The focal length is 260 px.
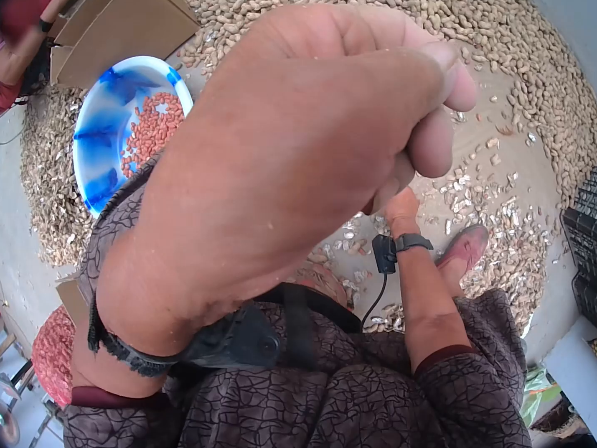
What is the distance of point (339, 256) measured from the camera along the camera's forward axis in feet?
1.873

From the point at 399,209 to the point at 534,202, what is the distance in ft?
1.498

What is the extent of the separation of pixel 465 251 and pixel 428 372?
0.361 metres

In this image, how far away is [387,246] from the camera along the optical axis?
41.3cm

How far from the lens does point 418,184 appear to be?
20.36 inches

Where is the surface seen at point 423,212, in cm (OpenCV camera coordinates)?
(27.9, -2.6, 52.9)

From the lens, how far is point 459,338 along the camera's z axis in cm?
24.2

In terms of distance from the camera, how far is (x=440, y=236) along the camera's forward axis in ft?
1.764

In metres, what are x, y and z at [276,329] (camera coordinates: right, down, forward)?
(-0.030, 0.136, 0.312)

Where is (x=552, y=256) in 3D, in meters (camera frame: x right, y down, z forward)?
(0.780, 0.105, 0.496)

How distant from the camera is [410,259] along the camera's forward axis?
36.5 cm

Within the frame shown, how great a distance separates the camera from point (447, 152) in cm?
6.3

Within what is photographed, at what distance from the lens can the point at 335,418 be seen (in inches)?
6.62

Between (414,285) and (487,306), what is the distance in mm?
158

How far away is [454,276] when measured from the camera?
46.4 cm
